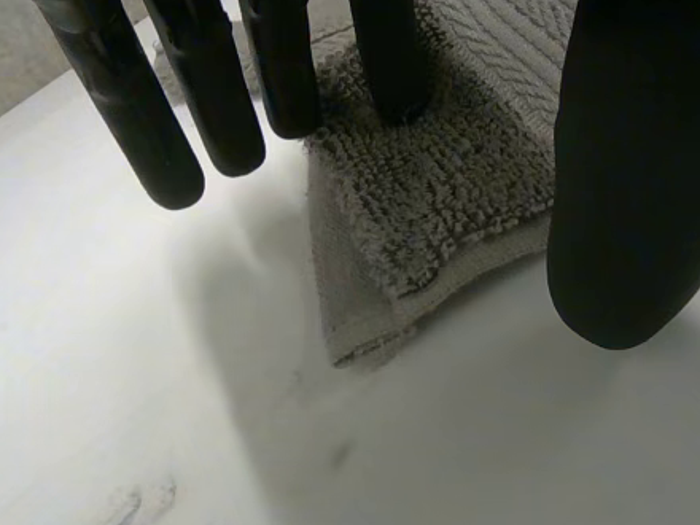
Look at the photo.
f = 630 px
The point at [309, 322] is how far from the camera?

~0.147 metres

Has the point at [169, 338] got more than 0.27 metres of space between it and the camera? Yes or no?

no

Is the point at [242, 315] more than 0.2 metres from where the picture was taken? Yes or no?

no

Tell which is farther away: the point at [285, 307] or the point at [218, 220].

the point at [218, 220]

